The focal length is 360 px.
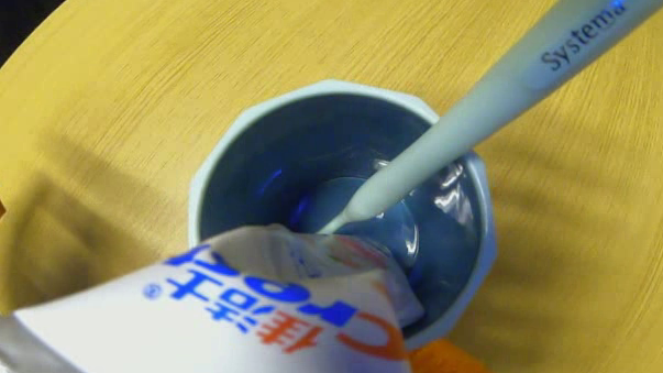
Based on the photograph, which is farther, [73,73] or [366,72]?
[73,73]

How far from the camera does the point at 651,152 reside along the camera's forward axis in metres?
0.168

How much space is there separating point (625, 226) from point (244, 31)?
0.299 meters

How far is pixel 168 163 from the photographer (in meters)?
0.207

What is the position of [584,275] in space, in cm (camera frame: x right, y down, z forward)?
(14.2, 6.0, 15.7)

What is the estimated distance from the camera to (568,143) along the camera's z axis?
180mm

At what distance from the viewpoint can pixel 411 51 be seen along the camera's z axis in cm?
21.0

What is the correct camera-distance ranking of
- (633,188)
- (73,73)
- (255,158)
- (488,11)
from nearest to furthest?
(255,158), (633,188), (488,11), (73,73)

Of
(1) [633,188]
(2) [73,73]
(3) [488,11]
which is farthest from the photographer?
(2) [73,73]

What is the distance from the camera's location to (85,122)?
0.225 m

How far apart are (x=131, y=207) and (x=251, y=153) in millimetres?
138

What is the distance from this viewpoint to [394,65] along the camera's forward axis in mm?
208

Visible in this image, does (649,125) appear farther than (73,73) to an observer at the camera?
No

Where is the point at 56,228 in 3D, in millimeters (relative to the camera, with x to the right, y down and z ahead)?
(-208, 39, 205)

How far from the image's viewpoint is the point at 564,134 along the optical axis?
0.182 metres

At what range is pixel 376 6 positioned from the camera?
0.223 m

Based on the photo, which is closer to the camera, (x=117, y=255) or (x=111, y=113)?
(x=117, y=255)

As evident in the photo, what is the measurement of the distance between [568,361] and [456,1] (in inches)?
11.24

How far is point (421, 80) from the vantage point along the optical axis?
0.666 feet

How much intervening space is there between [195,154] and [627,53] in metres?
0.339

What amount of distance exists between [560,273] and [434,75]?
15.4 cm

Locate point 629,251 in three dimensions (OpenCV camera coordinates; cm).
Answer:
(18.0, 4.8, 15.5)

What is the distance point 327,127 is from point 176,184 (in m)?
0.127
